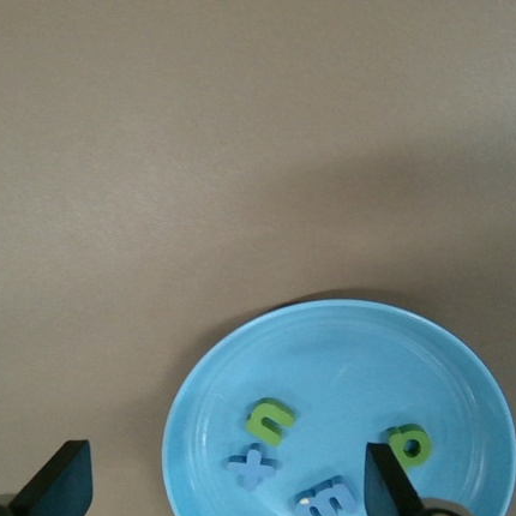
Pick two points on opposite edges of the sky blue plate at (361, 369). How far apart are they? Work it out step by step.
Physical size ≈ 19.4 cm
Opposite edges: (166, 483), (499, 389)
Size in the image = √((499 - 166)² + (483 - 389)²) = 346 px
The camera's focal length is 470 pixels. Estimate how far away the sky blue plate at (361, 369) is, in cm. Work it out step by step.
Depth = focal length × physical size / size in the image = 470 × 19.4 / 346 = 26.4 cm
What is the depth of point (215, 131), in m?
0.26
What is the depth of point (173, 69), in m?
0.25
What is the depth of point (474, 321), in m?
0.27
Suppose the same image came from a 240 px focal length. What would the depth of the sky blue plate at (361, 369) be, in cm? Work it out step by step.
Depth = focal length × physical size / size in the image = 240 × 19.4 / 346 = 13.5 cm
